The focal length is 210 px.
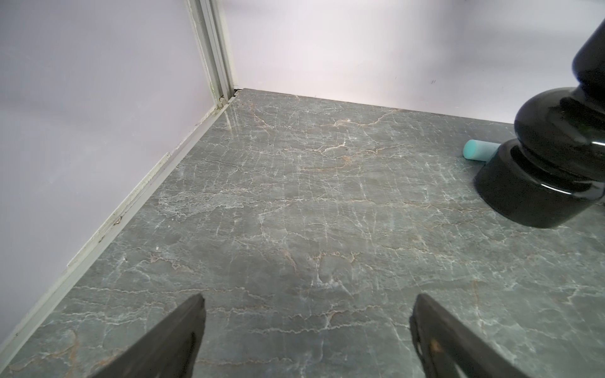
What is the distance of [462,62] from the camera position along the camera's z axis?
0.362 m

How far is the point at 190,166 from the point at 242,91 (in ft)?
0.712

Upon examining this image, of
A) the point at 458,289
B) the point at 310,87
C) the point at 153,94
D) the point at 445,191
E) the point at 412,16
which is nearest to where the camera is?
the point at 458,289

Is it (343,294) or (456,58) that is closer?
(343,294)

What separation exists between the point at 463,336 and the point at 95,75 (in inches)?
14.79

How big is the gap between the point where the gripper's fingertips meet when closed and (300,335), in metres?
0.094

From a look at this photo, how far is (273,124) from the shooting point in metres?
0.361

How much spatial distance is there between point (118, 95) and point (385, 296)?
373 mm

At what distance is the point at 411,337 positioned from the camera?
168mm

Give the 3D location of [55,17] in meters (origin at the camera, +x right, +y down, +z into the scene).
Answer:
(-0.242, -0.153, 0.204)

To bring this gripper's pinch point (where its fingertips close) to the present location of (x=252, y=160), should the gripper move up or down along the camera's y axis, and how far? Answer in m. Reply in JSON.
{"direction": "up", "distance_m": 0.085}

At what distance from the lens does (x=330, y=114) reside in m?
0.384

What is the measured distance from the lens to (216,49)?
0.402 metres

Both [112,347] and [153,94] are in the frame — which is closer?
[112,347]

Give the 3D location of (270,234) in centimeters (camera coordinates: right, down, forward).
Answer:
(-3.6, 4.8, 22.5)

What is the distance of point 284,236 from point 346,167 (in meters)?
0.128

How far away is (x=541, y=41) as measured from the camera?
32.7cm

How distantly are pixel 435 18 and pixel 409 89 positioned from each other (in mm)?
103

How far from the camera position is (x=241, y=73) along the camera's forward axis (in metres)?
0.445

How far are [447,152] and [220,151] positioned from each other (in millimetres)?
338

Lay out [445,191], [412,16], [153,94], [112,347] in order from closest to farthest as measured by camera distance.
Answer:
[112,347]
[445,191]
[153,94]
[412,16]

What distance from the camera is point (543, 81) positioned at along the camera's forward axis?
355mm

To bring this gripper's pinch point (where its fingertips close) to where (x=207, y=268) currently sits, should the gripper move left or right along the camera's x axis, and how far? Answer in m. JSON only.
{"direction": "left", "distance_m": 0.093}

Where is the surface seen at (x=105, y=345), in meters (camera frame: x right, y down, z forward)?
(-0.152, 0.114, 0.161)

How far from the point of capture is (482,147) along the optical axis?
28.9 centimetres

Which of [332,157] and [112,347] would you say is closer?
[112,347]

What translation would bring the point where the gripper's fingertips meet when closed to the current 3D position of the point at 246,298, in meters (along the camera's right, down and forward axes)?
(-0.051, 0.041, 0.089)
